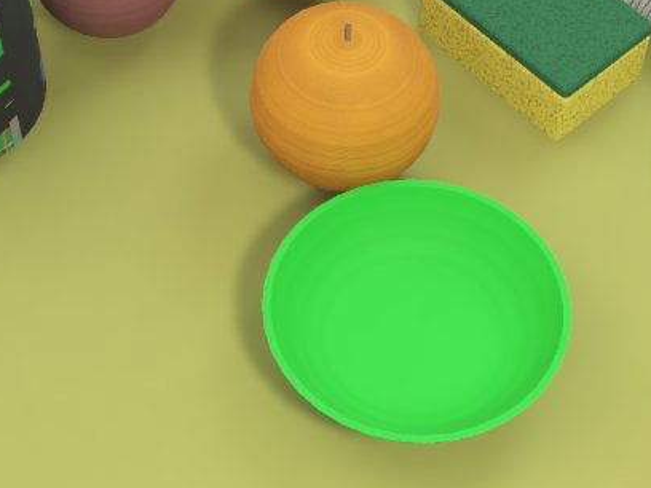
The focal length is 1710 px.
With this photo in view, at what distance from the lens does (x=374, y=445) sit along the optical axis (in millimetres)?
649

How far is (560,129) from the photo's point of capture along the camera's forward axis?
725mm

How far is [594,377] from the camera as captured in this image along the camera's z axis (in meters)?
0.667

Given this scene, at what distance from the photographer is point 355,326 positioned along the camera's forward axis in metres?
0.674

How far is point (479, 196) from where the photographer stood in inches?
26.77

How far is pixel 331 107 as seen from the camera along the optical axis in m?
0.661

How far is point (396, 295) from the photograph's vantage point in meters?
0.682

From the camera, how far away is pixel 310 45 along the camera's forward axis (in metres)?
0.668

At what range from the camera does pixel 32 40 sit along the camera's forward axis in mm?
698
